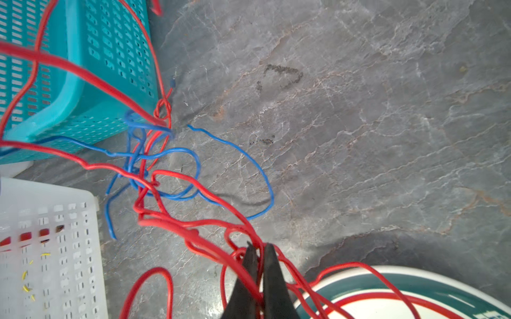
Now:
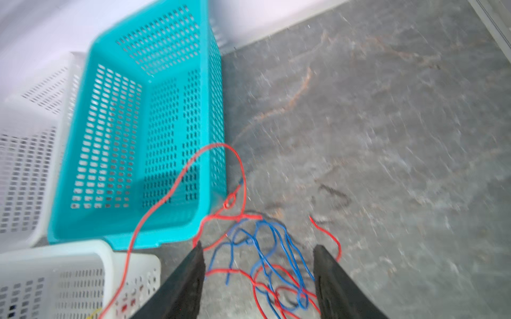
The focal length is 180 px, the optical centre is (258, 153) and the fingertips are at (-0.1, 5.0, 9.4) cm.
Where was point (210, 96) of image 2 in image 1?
out of view
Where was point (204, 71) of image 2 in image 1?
out of view
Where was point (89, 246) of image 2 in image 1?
out of view
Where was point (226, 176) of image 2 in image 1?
[155, 83]
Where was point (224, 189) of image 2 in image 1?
[152, 95]
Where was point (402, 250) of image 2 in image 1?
[363, 116]
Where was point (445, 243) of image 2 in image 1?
[415, 96]
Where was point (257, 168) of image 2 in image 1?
[193, 66]
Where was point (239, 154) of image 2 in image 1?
[171, 55]
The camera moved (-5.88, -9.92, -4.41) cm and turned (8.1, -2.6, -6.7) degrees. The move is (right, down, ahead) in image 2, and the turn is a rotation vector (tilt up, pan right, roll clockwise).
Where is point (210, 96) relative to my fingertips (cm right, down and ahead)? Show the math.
Same point in image 1: out of view, so can't triangulate
Estimated depth ≈ 21.7 cm
Right of the camera ≈ -5.8 cm
Down from the camera ≈ -6.4 cm
From the fingertips = (right, down, depth) - fingertips = (-5.8, -6.4, 21.7) - (-0.1, 5.0, 9.4) = (-5.7, -11.4, 12.3) cm
Between the fingers? no
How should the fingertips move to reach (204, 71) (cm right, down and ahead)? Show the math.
Same point in image 1: out of view, so can't triangulate
Estimated depth ≈ 22.3 cm
Right of the camera ≈ -6.7 cm
Down from the camera ≈ -9.5 cm
From the fingertips = (right, down, depth) - fingertips = (-6.7, -9.5, 22.3) - (-0.1, 5.0, 9.4) = (-6.6, -14.5, 12.9) cm
Between the fingers? no
